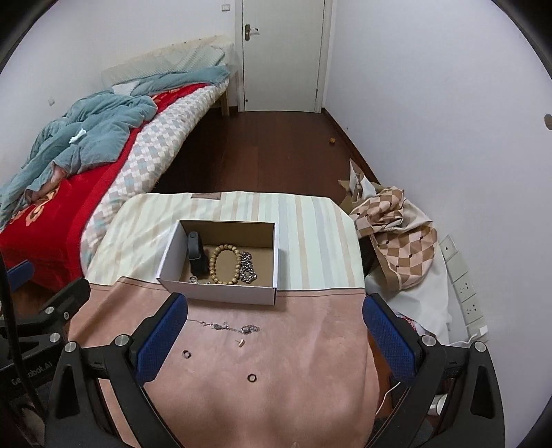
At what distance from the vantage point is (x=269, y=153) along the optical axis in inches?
58.83

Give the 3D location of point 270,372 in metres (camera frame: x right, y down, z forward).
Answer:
(-0.006, 0.205, 0.267)

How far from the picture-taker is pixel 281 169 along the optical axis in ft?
4.462

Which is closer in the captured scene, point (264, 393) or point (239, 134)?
point (264, 393)

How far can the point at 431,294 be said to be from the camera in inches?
23.39

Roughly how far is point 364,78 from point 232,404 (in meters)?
1.724

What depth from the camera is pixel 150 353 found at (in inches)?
2.52

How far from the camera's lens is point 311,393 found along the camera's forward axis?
0.245 meters

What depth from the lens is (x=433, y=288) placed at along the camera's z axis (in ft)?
1.987

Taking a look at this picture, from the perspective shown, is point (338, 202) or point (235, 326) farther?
point (338, 202)

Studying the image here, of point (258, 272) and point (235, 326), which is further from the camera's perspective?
point (258, 272)

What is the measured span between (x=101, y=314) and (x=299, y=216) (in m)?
0.460

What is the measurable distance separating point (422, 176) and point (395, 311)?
60.0 centimetres

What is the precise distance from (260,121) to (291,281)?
1.953m

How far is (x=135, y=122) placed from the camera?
2.160ft

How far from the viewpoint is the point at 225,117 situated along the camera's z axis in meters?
1.974

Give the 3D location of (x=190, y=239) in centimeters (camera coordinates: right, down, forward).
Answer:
(-14.5, 0.9, 34.9)
